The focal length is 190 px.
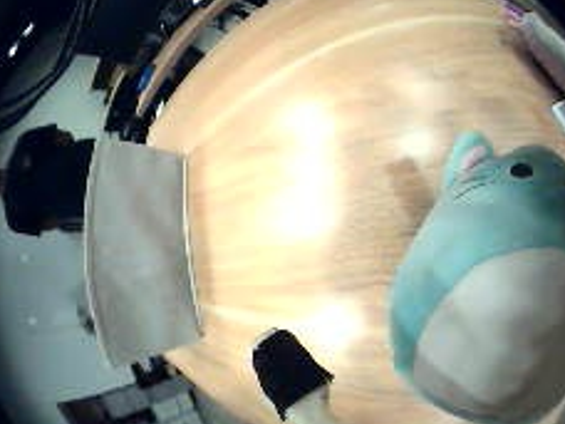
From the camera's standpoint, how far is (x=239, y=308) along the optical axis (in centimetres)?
20.2

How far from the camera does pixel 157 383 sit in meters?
1.470

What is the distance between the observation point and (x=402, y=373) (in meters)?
0.047

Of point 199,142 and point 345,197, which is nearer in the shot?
point 345,197

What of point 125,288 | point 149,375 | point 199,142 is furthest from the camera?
point 149,375

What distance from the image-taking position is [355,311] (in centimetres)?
12.2

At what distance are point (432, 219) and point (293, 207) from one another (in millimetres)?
114

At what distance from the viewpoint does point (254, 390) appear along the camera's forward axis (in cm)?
18.0

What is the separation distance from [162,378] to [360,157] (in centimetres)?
305.9

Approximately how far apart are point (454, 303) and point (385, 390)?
0.135 metres

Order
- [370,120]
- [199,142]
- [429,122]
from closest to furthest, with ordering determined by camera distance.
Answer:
[429,122]
[370,120]
[199,142]

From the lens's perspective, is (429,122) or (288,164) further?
(288,164)

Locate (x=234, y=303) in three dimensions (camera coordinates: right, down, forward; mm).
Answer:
(-61, 111, 208)

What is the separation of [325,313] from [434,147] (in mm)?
151

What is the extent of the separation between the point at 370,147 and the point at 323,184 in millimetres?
47

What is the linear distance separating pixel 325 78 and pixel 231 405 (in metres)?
0.484

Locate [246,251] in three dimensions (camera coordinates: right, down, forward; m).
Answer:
(-0.040, 0.043, 0.199)

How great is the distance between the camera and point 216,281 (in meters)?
0.232

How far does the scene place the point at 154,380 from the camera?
1.459 meters

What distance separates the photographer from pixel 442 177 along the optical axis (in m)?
0.096

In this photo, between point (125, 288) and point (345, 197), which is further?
point (125, 288)

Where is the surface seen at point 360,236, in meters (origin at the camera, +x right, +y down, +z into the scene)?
(0.057, 0.017, 0.128)

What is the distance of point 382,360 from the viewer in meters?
0.102
